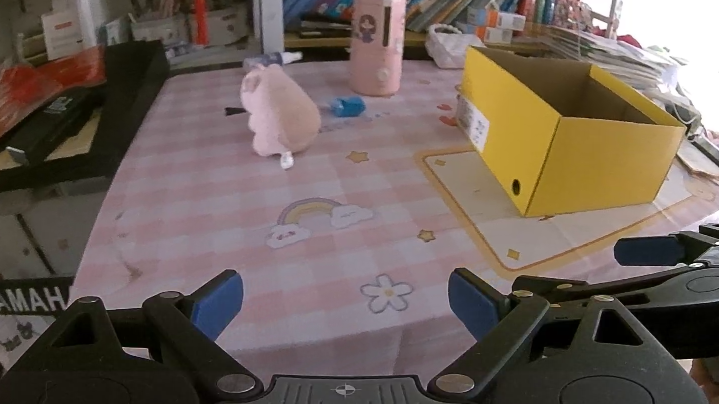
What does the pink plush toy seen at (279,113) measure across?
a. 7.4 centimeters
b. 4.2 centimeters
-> a
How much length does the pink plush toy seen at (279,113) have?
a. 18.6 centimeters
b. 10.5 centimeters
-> b
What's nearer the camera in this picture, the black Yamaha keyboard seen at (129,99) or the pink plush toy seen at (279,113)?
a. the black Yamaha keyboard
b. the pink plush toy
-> b
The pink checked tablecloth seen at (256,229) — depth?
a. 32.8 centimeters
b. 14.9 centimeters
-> a
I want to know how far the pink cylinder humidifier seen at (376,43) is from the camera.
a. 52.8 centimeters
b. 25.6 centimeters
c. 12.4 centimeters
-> a
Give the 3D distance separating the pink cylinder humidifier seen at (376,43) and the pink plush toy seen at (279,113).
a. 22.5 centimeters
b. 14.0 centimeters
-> a
